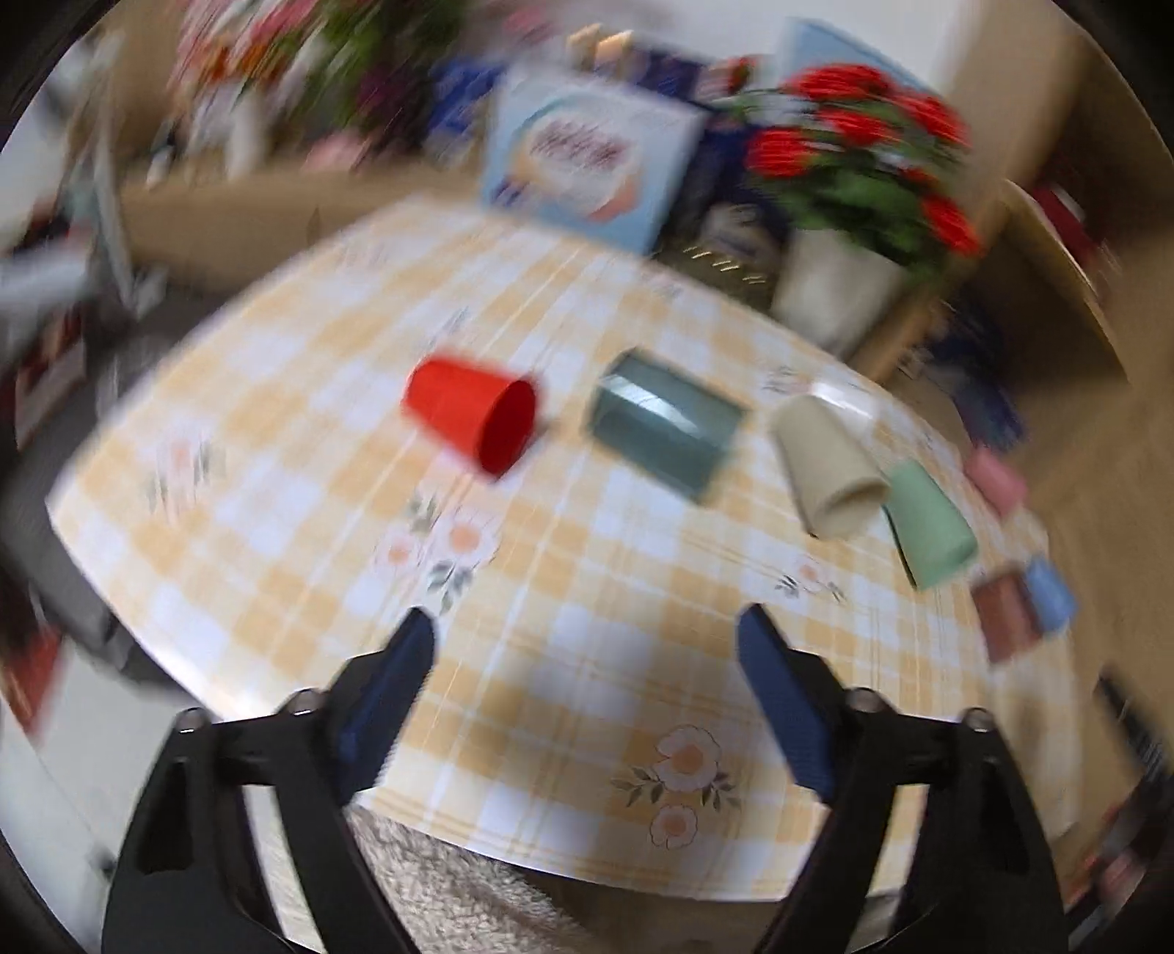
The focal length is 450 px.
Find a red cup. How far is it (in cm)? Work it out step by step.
Position in the image: (474, 419)
Edge pixels: (445, 442), (499, 370)
Span in pixels = √((499 - 445)² + (442 - 370)²) = 90 px
True span ≈ 5.1 cm
Distance = focal length × true span / span in pixels = 450 × 5.1 / 90 = 25.5 cm
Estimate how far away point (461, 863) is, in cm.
57.0
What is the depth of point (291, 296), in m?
0.327
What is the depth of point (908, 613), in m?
0.310
